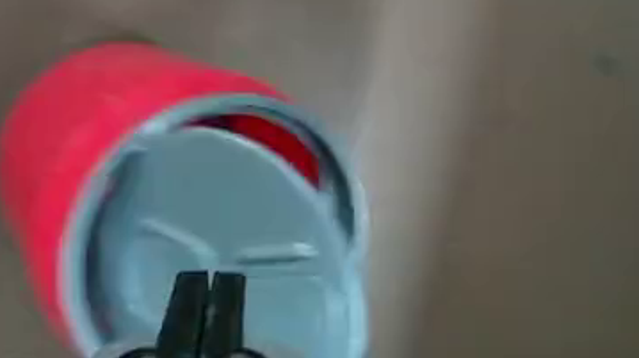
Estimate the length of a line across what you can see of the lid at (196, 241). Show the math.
True size ≈ 14.2 cm
Edge pixels: (94, 224), (357, 269)
Apparent size = √((357 − 94)² + (269 − 224)²) = 267 px
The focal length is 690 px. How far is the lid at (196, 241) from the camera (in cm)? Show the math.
Distance = focal length × true size ÷ apparent size = 690 × 14.2 ÷ 267 = 36.7 cm
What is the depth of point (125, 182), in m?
0.347
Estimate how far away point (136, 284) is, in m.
0.347
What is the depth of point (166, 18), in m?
0.546
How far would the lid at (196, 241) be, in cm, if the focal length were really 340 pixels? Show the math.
Distance = focal length × true size ÷ apparent size = 340 × 14.2 ÷ 267 = 18.1 cm
